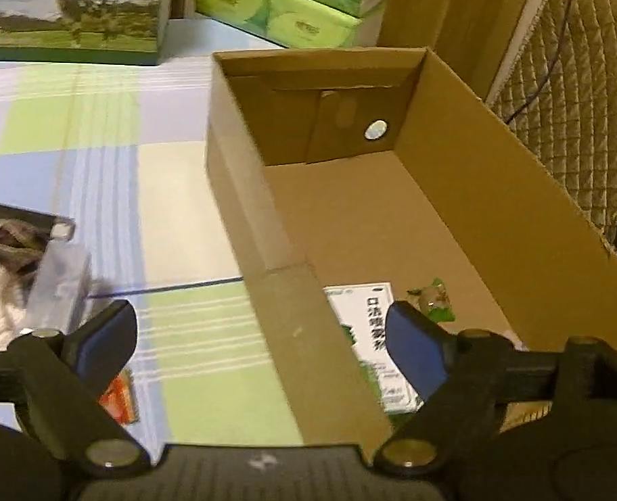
The depth of the point at (461,255) is 460 millimeters.
The real-world distance between the box located at (534,190) and the point at (328,103) is approximately 199 millimeters.
The camera is separated from the point at (130,133) by 482 millimeters.
Of the point at (29,46) and the box located at (534,190), the camera is farther from the point at (29,46).
Seen from the camera, the point at (328,103) lies at a depth of 446 millimeters.
